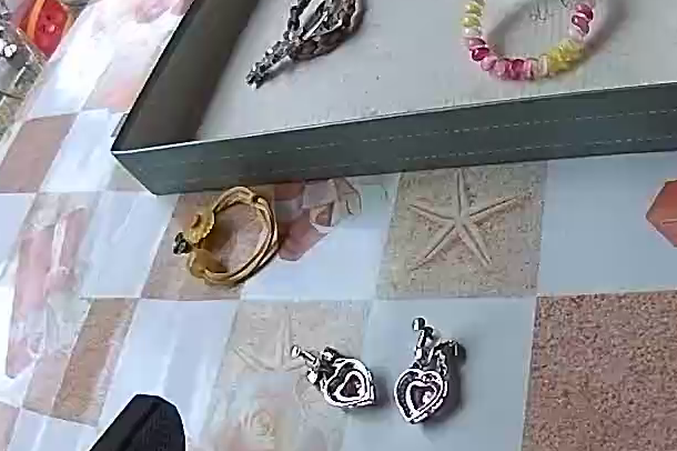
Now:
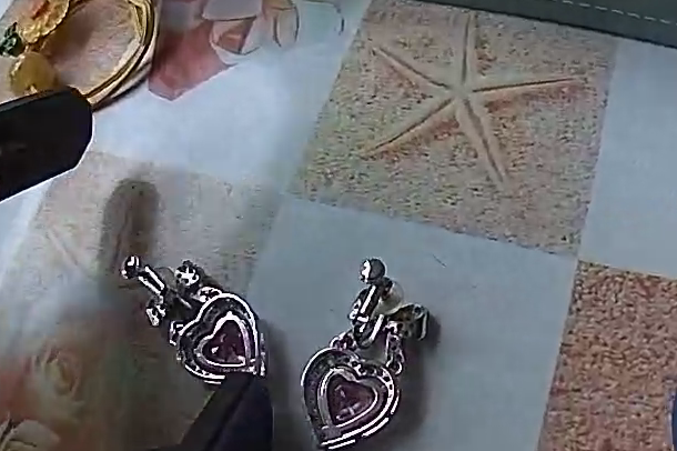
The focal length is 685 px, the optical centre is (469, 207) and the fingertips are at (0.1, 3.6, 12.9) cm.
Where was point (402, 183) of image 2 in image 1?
[434, 279]
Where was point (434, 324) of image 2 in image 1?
[461, 347]
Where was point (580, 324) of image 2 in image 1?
[542, 331]
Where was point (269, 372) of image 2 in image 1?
[377, 395]
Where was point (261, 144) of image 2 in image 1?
[352, 276]
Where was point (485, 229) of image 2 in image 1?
[483, 292]
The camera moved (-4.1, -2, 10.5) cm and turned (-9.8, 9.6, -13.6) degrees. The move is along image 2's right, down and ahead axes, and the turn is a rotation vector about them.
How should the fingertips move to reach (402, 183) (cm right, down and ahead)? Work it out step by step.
Match in image 1: (434, 279)
Lens distortion: small
Without the rotation = (434, 279) rotated by (9.8, -9.6, 13.6) degrees = (315, 138)
Disparity in x = 315 - 402 = -87 px
Pixels from centre = 315 - 469 = -154 px
Depth = (focal length * move right - pixels from centre * move ahead) / disparity = (685 * (-4.1) - (-154) * 10.5) / (-87) = (-2808.5 - (-1617)) / (-87) = -1191.5 / (-87) = 13.7 cm
Right of the camera = (x - centre x) * depth / focal length = (402 - 469) * 13.7 / 685 = -1.3 cm
Down from the camera = (y - centre y) * depth / focal length = (183 - 207) * 13.7 / 685 = -0.5 cm
Offset = (right, down, depth) - fingertips = (-1.3, -0.5, 13.7) - (0.1, 3.6, 12.9) = (-1.4, -4.1, 0.8) cm
Between the fingers? no
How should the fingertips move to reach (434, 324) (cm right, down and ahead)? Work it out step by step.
Match in image 1: (461, 347)
Lens distortion: small
Without the rotation = (461, 347) rotated by (9.8, -9.6, 13.6) degrees = (328, 211)
Disparity in y = 211 - 324 = -113 px
Pixels from centre = 211 - 207 = 4 px
Depth = (focal length * move down - pixels from centre * move ahead) / disparity = (685 * (-2) - 4 * 10.5) / (-113) = (-1370 - 42) / (-113) = -1412 / (-113) = 12.5 cm
Right of the camera = (x - centre x) * depth / focal length = (434 - 469) * 12.5 / 685 = -0.6 cm
Down from the camera = (y - centre y) * depth / focal length = (324 - 207) * 12.5 / 685 = 2.1 cm
Offset = (right, down, depth) - fingertips = (-0.6, 2.1, 12.5) - (0.1, 3.6, 12.9) = (-0.7, -1.5, -0.4) cm
Between the fingers? maybe
